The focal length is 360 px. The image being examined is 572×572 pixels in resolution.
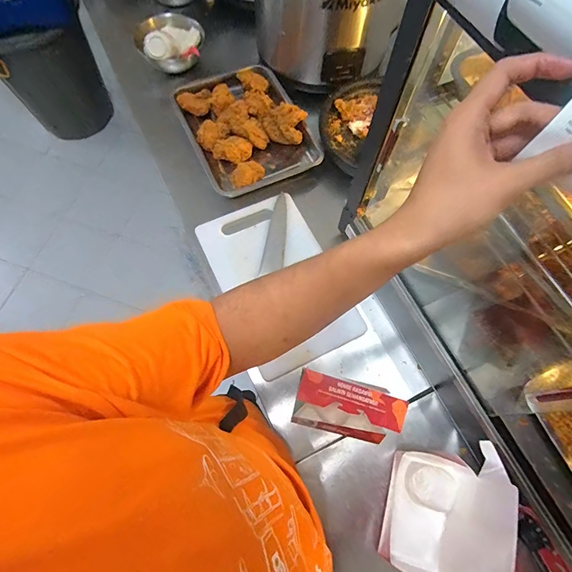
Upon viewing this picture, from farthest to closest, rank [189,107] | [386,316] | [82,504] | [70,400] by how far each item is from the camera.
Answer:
[189,107]
[386,316]
[70,400]
[82,504]

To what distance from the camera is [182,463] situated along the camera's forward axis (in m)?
0.239

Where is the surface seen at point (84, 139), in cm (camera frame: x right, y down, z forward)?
(-98.1, -71.3, 175.9)

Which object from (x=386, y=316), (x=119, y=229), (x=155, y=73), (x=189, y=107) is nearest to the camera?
(x=386, y=316)

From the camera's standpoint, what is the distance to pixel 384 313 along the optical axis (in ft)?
2.591

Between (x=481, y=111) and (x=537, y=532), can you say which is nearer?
(x=481, y=111)

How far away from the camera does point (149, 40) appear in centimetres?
92.8

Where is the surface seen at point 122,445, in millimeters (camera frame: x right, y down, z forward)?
(-97, 95, 216)

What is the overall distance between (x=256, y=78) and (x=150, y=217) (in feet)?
3.275

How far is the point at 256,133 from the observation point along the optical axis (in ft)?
2.836

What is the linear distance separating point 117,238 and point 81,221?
0.582 ft

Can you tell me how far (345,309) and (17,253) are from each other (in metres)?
1.853

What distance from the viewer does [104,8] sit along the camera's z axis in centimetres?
111.9

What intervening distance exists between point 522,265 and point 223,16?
3.791 feet

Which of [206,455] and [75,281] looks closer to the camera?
[206,455]

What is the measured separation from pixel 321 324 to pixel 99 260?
1.744 metres

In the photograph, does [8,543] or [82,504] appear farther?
[82,504]

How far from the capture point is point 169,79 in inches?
41.25

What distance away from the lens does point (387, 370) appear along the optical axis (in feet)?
2.478

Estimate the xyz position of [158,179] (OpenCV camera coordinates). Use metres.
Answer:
(-0.547, -0.453, 1.547)

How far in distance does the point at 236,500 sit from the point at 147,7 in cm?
138.1

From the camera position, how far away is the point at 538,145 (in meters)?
0.243

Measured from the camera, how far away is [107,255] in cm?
179.3
